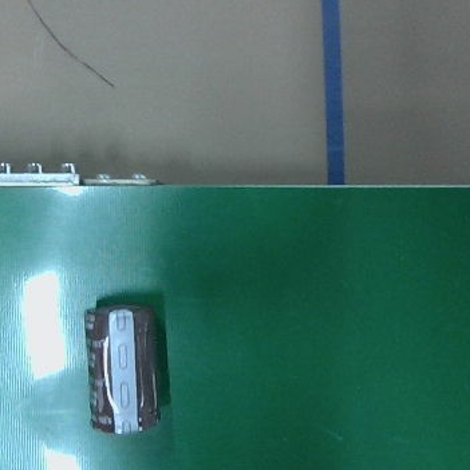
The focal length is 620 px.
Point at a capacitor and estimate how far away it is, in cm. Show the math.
Location: (121, 330)
Edge pixels: (120, 305), (124, 432)
Size in pixels = sqrt((124 - 120)**2 + (432 - 305)**2) = 127 px
Actual size ~ 5.8 cm
Distance from the camera = focal length * actual size / size in pixels = 620 * 5.8 / 127 = 28.3 cm
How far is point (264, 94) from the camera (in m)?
0.35
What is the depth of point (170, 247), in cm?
28.7
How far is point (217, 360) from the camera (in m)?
0.29
